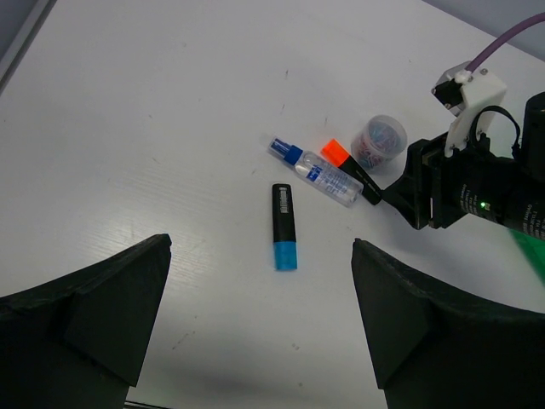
1. Is the target, the blue-ended highlighter at 284,240, left or right of where the fingers are?
For the blue-ended highlighter at 284,240, it's right.
2. What distance is the orange-ended highlighter at 334,152 from the camera at?
Approximately 440 millimeters.
3. how far left-right is the orange-ended highlighter at 334,152 relative to the hand
Approximately 85 millimeters to the right.
